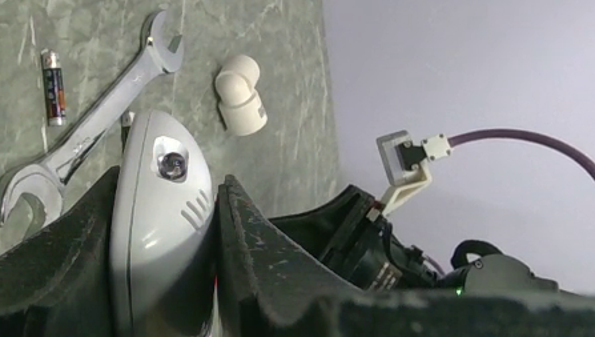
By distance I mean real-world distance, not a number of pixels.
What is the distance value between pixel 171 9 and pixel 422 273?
11.16 inches

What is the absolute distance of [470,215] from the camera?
865 mm

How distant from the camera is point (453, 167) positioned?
2.830ft

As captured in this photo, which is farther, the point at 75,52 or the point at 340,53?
the point at 340,53

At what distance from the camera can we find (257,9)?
614 millimetres

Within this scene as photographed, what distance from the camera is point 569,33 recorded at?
2.580 ft

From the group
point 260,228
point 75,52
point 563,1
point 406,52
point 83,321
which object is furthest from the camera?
point 406,52

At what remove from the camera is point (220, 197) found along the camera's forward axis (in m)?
0.125

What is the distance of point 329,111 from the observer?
0.847m

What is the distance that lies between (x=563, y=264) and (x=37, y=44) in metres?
0.749

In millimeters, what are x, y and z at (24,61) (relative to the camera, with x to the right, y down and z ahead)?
(-150, -58, 294)

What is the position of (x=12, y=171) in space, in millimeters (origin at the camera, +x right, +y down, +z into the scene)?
(-150, 2, 285)

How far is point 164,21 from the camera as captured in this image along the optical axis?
43.0 cm

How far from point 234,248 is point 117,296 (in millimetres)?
26

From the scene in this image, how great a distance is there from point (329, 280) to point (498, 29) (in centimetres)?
79.7

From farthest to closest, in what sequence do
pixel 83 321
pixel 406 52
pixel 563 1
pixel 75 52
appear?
pixel 406 52, pixel 563 1, pixel 75 52, pixel 83 321

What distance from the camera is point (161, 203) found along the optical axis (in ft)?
0.365

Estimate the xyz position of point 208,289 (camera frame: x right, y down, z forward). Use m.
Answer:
(-0.019, 0.025, 0.121)

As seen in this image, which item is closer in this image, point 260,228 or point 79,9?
point 260,228

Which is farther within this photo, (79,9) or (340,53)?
(340,53)

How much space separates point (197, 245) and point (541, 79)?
2.557 feet

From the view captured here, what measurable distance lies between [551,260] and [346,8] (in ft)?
1.455

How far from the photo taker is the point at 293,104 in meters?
0.700
